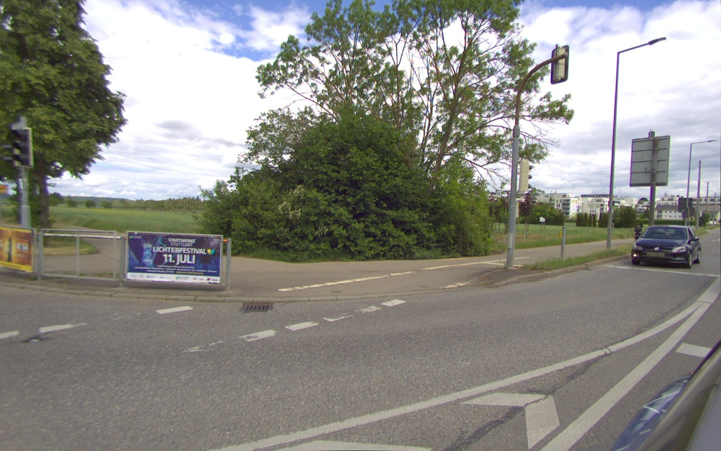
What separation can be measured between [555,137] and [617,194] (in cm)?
569

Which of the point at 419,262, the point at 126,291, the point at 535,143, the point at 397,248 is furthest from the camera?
the point at 535,143

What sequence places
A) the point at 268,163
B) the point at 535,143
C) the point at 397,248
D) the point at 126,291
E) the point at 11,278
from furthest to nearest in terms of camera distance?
the point at 535,143 > the point at 268,163 > the point at 397,248 > the point at 11,278 > the point at 126,291

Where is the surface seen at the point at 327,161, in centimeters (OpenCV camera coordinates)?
(-109, -221, 1429)

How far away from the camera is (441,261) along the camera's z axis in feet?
43.4

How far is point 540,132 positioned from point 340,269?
39.9 feet

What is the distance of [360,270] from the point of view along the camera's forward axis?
35.0 ft

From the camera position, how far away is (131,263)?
7.10m

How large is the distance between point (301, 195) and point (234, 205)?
3.84 m

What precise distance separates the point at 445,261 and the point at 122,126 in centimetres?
1473

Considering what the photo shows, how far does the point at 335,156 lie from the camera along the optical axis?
14.6 m

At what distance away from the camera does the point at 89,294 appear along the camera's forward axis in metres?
6.63

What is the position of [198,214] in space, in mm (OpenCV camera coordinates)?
(-6482, -263, 15338)

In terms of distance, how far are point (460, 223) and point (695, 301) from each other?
994 cm

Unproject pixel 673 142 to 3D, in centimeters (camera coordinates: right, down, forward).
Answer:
(2268, -539, 2659)

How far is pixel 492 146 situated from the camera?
68.0 feet

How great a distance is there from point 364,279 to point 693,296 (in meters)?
6.80

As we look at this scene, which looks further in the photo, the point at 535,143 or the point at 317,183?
the point at 535,143

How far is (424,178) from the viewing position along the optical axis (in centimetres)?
1833

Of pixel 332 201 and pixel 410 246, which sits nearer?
pixel 332 201

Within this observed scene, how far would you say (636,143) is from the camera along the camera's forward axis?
28.0 meters

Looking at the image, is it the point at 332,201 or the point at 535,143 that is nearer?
the point at 332,201

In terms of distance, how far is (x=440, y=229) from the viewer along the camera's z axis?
16067 millimetres
